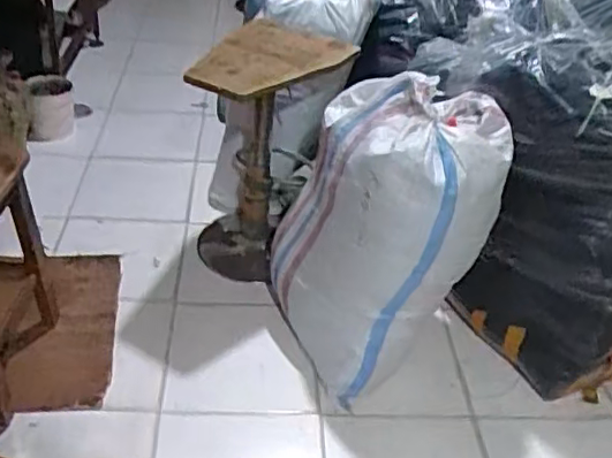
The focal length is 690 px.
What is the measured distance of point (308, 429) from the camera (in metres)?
1.78

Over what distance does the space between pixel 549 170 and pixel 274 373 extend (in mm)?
888

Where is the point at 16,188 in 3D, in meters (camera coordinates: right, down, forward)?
(-0.748, -0.106, 1.787)

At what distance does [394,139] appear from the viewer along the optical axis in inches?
63.20

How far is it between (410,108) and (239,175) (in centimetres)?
88.6

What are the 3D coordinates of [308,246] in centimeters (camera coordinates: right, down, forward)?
(0.6, 5.0, 196.3)

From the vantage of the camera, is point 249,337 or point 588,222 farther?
point 249,337

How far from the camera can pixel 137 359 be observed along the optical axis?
6.292ft

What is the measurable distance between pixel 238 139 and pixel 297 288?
0.75 metres

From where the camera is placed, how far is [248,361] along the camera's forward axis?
1.91 meters

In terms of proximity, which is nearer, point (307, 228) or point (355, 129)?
point (355, 129)

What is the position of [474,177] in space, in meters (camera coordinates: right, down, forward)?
(0.395, -0.121, 1.636)

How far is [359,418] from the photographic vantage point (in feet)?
5.96

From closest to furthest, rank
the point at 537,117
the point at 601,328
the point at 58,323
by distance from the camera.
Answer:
the point at 537,117 → the point at 601,328 → the point at 58,323

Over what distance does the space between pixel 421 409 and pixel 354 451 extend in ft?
0.68

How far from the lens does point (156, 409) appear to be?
1774mm

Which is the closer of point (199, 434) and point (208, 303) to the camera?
point (199, 434)

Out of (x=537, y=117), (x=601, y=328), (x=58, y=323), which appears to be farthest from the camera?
(x=58, y=323)

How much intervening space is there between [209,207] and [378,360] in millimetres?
1178

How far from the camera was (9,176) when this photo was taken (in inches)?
69.84

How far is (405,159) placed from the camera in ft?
5.18

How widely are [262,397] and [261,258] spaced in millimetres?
547

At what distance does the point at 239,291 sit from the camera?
220.0 centimetres
